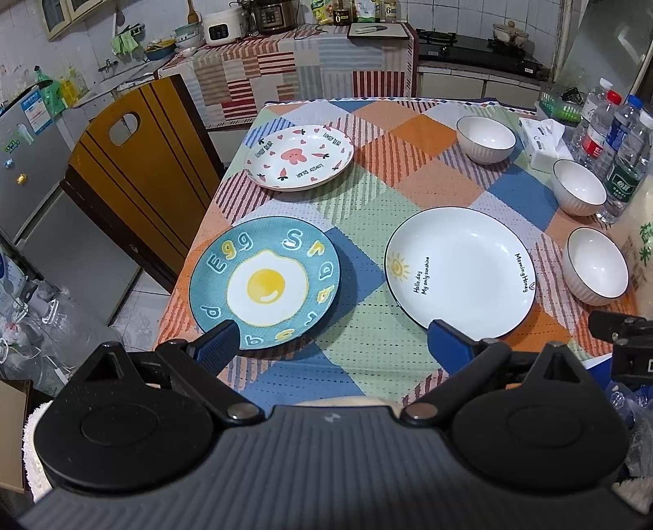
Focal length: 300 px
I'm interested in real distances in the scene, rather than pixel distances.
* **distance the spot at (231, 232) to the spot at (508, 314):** 38.8 cm
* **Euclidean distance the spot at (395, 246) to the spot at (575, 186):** 38.8 cm
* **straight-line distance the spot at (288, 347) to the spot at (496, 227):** 32.2 cm
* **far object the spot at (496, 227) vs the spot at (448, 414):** The spot at (496, 227)
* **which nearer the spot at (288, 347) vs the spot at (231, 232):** The spot at (288, 347)
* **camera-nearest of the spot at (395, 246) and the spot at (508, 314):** The spot at (508, 314)
